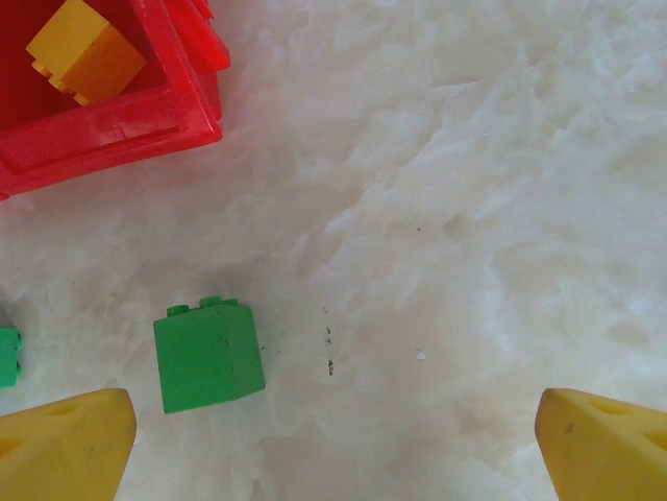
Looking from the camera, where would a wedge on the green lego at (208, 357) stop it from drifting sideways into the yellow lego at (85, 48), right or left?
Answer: Left
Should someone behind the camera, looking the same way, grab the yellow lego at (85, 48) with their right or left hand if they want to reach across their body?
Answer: Right
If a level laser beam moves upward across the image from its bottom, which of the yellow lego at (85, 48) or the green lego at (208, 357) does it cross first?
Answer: The green lego
